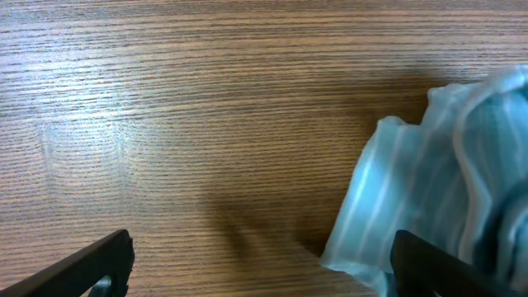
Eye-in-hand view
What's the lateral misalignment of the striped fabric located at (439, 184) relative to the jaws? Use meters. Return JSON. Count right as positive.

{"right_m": 0.069}

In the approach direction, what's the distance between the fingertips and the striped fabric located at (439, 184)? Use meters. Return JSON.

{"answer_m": 0.016}

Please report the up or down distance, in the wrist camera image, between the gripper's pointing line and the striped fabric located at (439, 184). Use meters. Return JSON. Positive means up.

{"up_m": 0.014}

